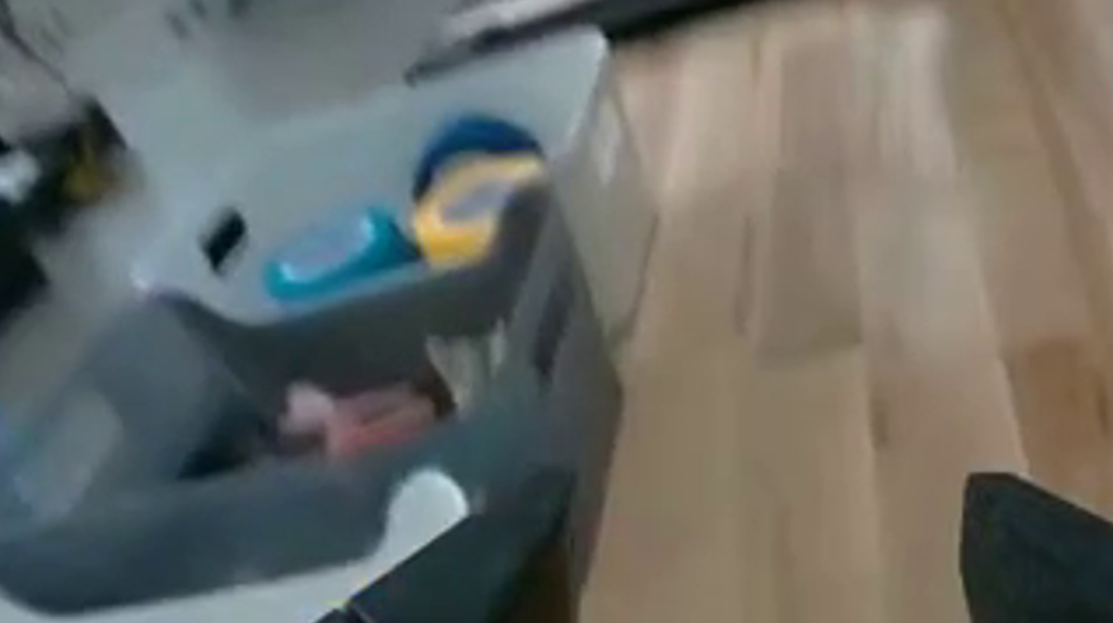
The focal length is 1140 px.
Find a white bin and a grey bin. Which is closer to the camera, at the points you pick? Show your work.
White bin: at (327, 162), depth ≈ 54.1 cm
Grey bin: at (89, 523), depth ≈ 31.7 cm
Comparison: 31.7 < 54.1
Answer: grey bin
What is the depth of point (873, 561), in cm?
31.4
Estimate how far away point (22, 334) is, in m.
3.27
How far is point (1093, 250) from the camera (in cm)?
39.1
